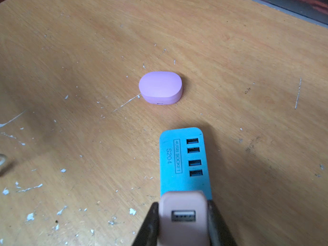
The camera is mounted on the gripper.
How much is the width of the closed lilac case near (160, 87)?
about 5.9cm
